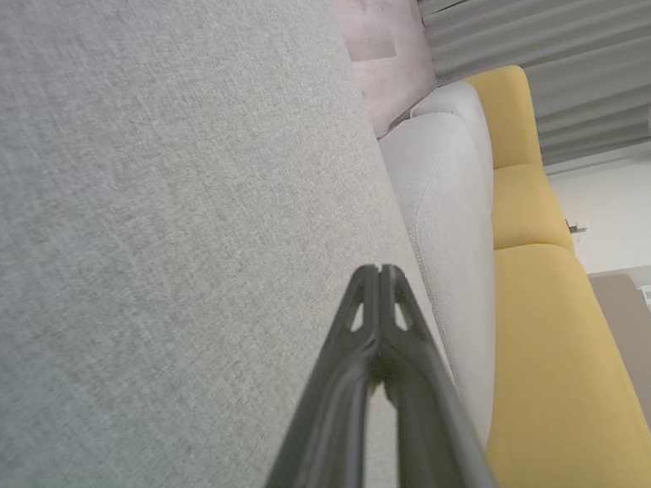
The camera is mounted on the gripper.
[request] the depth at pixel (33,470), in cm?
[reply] 10.5 centimetres
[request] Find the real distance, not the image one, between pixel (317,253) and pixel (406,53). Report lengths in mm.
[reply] 2524 millimetres
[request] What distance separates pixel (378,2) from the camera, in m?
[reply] 1.994 metres
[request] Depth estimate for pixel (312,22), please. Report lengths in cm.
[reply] 31.1 centimetres
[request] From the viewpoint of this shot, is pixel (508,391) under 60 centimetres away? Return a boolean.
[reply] false
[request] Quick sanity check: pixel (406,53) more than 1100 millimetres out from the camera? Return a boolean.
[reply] true
